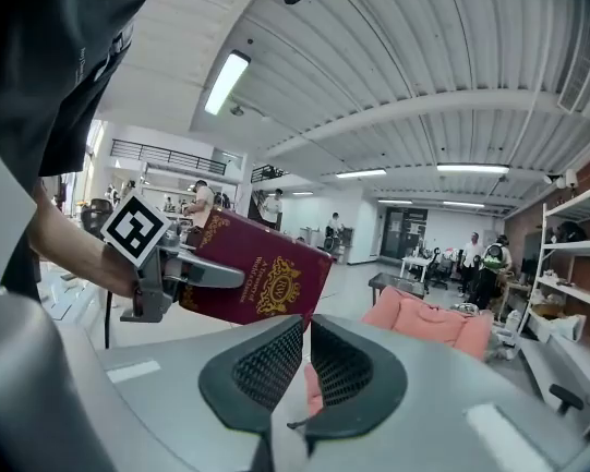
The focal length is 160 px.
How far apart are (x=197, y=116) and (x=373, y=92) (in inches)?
111.29

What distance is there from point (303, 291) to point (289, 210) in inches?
233.90

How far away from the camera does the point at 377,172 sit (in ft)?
9.620

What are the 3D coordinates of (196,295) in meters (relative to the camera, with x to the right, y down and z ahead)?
(-0.139, 0.084, 0.210)

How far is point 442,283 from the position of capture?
362.5cm

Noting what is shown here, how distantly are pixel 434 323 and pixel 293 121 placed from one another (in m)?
3.154

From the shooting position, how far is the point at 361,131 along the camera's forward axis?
2.383 m

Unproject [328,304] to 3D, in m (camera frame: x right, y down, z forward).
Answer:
(0.521, 1.080, 2.443)

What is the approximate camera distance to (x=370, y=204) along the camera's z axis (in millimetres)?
5098

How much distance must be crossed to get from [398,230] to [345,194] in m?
2.273

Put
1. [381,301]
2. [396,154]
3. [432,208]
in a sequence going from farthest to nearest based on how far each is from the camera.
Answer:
[432,208]
[396,154]
[381,301]

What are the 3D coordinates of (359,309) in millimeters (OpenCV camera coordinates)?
(1011, 1167, 2383)

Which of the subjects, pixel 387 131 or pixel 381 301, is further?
pixel 387 131

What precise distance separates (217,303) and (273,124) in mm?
3286

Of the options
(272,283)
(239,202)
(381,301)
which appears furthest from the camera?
(239,202)

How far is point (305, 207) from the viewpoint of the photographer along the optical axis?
576.7 cm

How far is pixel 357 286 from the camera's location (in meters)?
3.368

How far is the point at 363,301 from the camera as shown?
2.651 meters

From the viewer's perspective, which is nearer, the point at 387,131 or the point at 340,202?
the point at 387,131

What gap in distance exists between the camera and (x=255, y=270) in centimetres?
24.9

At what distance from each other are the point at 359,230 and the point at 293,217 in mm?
2373

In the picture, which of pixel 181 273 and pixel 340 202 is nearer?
pixel 181 273

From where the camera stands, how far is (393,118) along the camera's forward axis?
1.618 m
